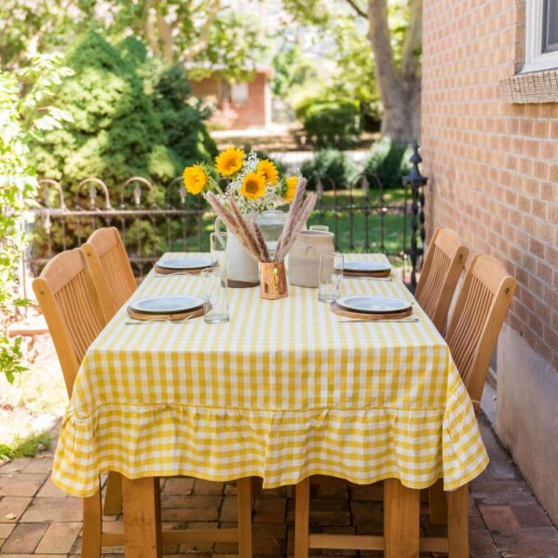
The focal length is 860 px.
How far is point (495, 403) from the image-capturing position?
4610mm

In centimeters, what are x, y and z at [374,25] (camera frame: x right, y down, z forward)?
(174, -459, 1554)

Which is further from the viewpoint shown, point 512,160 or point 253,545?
point 512,160

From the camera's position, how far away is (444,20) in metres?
5.49

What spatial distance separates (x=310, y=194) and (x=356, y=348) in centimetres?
82

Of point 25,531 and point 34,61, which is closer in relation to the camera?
point 25,531

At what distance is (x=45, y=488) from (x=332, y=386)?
1679mm

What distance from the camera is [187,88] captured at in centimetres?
994

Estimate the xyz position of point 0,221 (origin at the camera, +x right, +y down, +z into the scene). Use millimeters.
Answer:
(-1533, -318, 4726)

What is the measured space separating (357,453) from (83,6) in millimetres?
12103

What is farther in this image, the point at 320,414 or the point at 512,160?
the point at 512,160

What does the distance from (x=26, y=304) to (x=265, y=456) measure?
2028 millimetres

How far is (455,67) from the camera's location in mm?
5204

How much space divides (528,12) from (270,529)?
2.46 metres

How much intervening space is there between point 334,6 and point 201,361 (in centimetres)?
2638

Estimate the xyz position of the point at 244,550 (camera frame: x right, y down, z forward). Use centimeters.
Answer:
(-12, 93, 295)

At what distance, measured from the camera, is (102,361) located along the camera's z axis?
2.67 meters

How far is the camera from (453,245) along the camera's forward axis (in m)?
3.64

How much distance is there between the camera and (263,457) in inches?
107

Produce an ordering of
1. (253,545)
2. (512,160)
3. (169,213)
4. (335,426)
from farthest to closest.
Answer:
(169,213)
(512,160)
(253,545)
(335,426)

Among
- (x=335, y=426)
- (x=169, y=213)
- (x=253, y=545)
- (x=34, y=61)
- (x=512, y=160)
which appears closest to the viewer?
(x=335, y=426)

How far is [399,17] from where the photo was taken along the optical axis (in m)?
23.3

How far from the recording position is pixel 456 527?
287 centimetres
